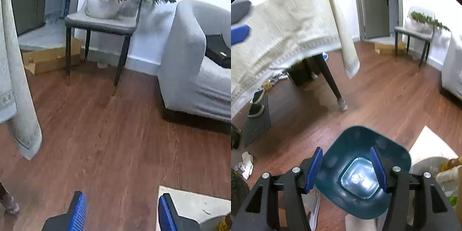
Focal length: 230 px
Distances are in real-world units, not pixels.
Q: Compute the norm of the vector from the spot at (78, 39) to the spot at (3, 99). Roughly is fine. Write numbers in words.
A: one hundred forty-three centimetres
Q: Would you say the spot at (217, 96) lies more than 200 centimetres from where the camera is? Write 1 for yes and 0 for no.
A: 0
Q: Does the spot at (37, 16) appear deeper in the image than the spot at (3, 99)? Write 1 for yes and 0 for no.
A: 1
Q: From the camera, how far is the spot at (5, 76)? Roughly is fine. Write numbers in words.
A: thirty-six centimetres
